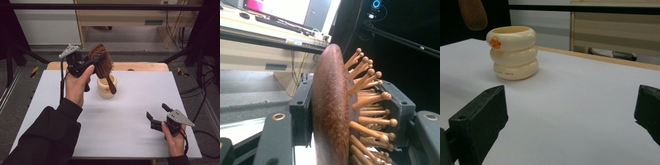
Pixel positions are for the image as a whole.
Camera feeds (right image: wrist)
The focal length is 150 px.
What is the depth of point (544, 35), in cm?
164.4
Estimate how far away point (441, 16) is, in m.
0.81
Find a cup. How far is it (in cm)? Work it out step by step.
Location: (513, 52)
Edge pixels: (490, 55), (537, 50)
Span in pixels = sqrt((537 - 490)^2 + (55 - 50)^2) = 47 px
Physical span: about 9.6 cm
Distance from the camera = focal length * physical span / span in pixels = 150 * 9.6 / 47 = 30.6 cm
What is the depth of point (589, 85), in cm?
30.5
